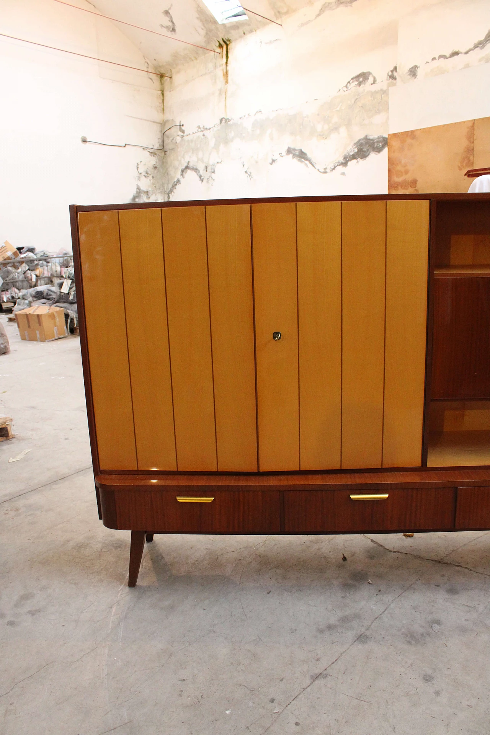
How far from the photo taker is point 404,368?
5.16 feet

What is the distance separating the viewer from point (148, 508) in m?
1.67

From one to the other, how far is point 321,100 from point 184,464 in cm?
588

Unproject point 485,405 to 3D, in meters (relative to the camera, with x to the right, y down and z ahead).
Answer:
(0.96, 0.15, 2.01)

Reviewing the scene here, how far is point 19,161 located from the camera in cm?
722

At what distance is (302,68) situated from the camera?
6.30 meters

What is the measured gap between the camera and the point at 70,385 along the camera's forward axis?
4.41 m

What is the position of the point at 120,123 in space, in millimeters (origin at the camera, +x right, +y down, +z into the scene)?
(-2084, -4075, 8406)

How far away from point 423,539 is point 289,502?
29.1 inches

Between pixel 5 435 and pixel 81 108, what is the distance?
21.3 feet

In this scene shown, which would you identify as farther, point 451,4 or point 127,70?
point 127,70

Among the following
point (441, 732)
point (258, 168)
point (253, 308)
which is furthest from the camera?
point (258, 168)

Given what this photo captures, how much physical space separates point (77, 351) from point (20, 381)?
46.1 inches

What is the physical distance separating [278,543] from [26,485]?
1.41 m

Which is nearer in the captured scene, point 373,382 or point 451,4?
point 373,382

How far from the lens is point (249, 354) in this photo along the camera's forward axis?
1568mm

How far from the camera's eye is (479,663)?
4.50ft

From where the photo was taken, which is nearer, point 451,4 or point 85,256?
point 85,256

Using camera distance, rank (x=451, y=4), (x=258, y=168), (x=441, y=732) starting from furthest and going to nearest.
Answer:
(x=258, y=168), (x=451, y=4), (x=441, y=732)

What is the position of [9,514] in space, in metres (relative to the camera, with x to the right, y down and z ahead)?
(-1.09, 0.68, 2.34)

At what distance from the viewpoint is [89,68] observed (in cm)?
786

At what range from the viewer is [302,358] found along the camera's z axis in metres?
1.56

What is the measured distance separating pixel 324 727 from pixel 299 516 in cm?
57
